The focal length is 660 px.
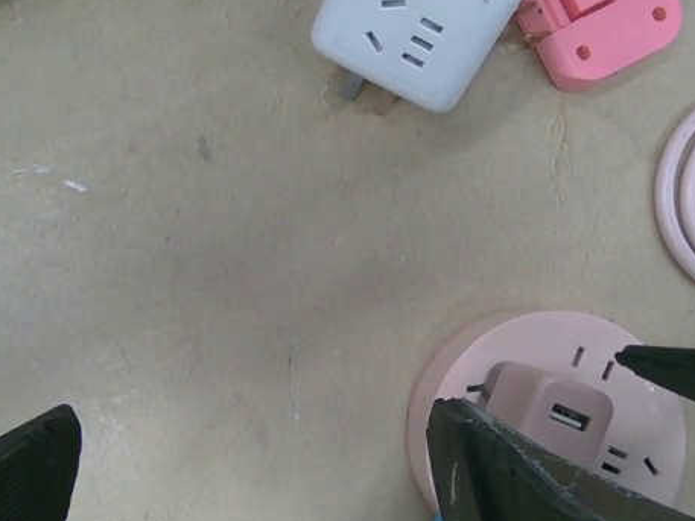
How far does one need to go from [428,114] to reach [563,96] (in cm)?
5.8

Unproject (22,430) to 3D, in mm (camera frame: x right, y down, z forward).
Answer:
(-60, 31, 114)

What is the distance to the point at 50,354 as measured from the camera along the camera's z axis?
9.65 inches

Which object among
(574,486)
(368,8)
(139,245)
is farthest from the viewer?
(139,245)

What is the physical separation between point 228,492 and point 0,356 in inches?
4.10

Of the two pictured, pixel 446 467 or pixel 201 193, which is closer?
pixel 446 467

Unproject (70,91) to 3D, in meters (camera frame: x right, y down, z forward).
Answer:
(-0.109, -0.066, 0.254)

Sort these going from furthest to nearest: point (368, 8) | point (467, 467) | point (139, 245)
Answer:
1. point (139, 245)
2. point (368, 8)
3. point (467, 467)

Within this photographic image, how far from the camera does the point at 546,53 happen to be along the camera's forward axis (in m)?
0.273

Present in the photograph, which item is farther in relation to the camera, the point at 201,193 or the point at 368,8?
the point at 201,193

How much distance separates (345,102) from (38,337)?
15.4 centimetres

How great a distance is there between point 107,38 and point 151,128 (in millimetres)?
40

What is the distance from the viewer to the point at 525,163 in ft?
0.915

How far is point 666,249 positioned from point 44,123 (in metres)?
0.260

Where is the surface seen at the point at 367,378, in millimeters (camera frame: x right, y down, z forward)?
(8, 48, 263)

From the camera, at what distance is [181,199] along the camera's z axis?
0.257 meters

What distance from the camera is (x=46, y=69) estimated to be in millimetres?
253

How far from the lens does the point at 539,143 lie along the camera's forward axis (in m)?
0.280

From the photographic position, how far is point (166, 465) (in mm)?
249

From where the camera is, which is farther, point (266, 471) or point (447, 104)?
point (266, 471)

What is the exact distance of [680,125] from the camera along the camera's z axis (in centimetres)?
29.0

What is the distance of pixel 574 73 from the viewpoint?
0.881ft

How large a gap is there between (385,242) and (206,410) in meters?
0.099
